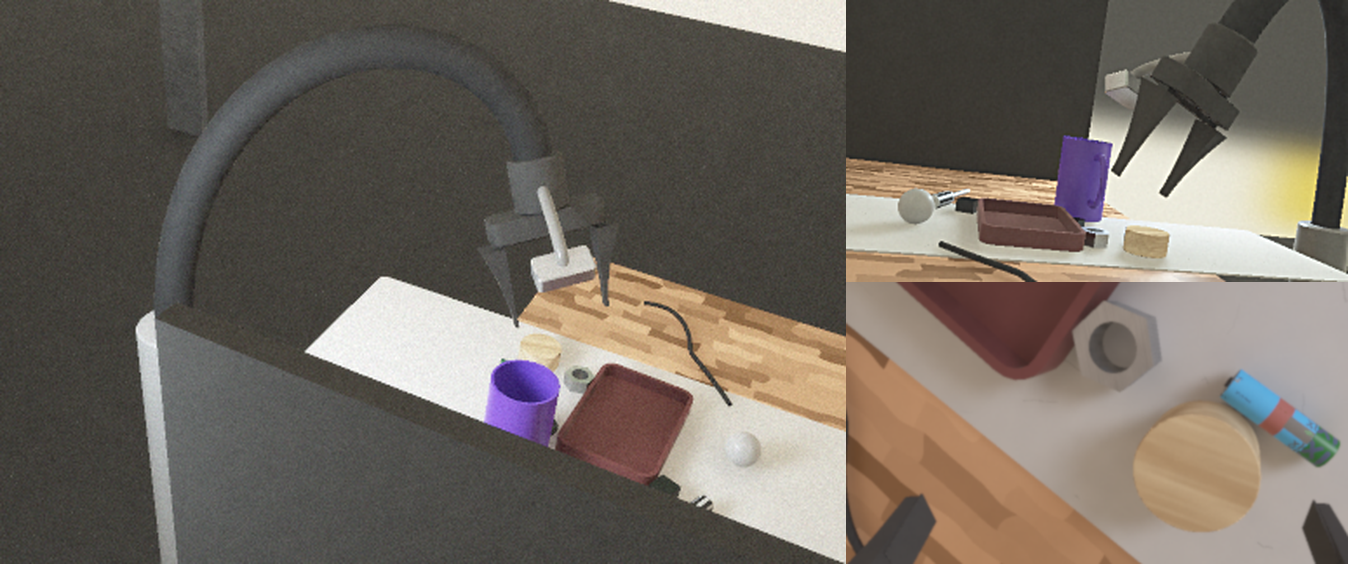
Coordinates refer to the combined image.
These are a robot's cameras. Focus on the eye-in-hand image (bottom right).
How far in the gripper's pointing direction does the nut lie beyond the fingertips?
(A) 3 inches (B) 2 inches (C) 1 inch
A
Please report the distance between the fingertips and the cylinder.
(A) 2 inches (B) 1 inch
A
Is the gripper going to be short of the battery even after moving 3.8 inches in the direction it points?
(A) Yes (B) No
B
